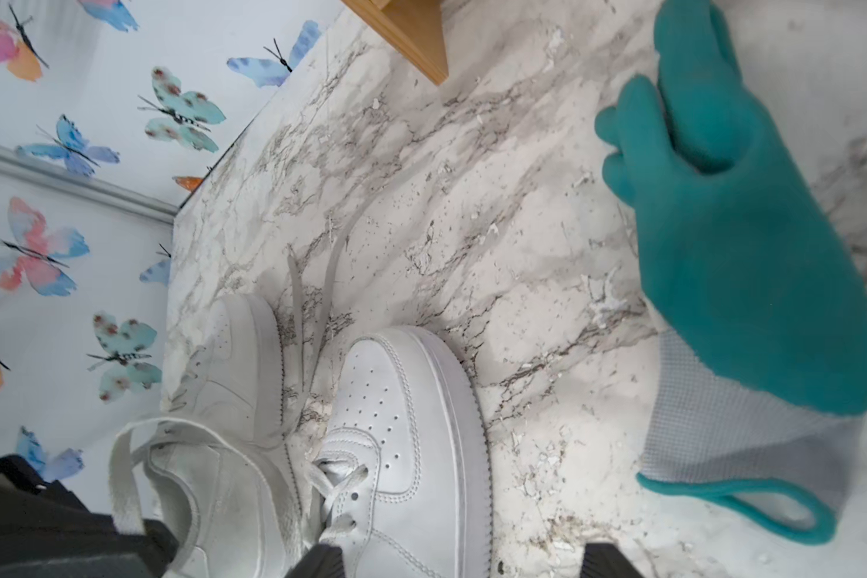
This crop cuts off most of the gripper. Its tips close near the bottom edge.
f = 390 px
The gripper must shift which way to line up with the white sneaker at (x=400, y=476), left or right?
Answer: Left.
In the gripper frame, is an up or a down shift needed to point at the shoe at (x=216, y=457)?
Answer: Down.
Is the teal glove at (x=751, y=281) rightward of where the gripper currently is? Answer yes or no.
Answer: Yes.
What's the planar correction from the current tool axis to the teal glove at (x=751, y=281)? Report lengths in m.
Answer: Right by 0.110 metres / up by 0.043 metres.
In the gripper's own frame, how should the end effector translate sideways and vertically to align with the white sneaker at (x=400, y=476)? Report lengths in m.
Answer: Left by 0.029 metres / down by 0.066 metres.
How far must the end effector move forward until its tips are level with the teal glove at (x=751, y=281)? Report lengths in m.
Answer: 0.079 metres.
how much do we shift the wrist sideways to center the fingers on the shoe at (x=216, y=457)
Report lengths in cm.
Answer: Left by 20.0 centimetres.
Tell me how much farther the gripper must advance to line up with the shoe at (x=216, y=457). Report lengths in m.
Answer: 0.193 metres.
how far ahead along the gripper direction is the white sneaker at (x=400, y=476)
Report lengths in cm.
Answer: 9.8 centimetres.
